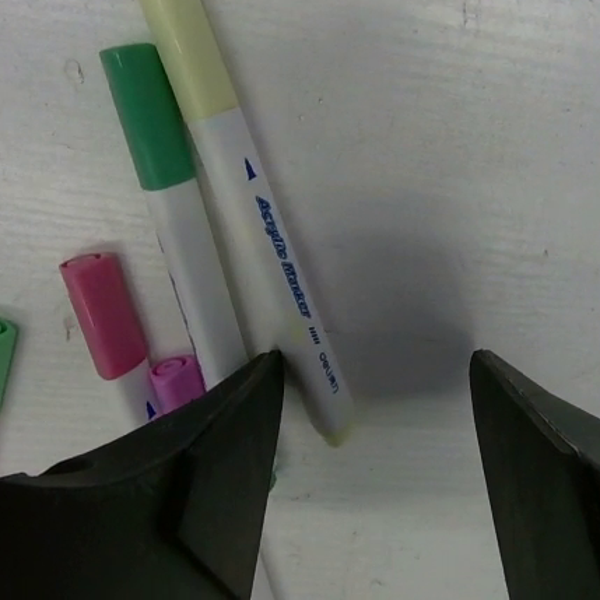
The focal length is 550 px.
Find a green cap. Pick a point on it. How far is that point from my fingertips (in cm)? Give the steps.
Where the fingertips would meet: at (375, 339), depth ≈ 14.9 cm
Green cap: at (150, 116), depth ≈ 12.0 cm
Ahead = object depth − fingertip depth = 12.0 − 14.9 = -2.9 cm
Right of the fingertips ≈ -4.9 cm
Down from the fingertips ≈ -5.2 cm
Distance = √(ahead² + right² + down²) = √((-2.9)² + (-4.9)² + (-5.2)²) = 7.7 cm
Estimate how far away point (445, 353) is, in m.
0.156
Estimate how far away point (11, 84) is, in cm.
12.2
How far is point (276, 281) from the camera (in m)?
0.141
